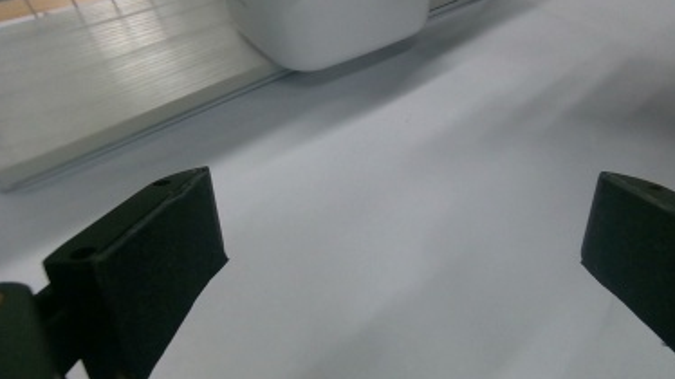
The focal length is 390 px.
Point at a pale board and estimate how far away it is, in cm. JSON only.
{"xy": [110, 78], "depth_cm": 23.3}
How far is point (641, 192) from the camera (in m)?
0.08
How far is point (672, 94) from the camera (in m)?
0.26
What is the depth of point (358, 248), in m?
0.18
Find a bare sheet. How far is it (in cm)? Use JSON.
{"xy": [399, 257], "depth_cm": 17.7}
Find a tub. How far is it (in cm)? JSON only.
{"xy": [327, 13], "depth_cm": 21.9}
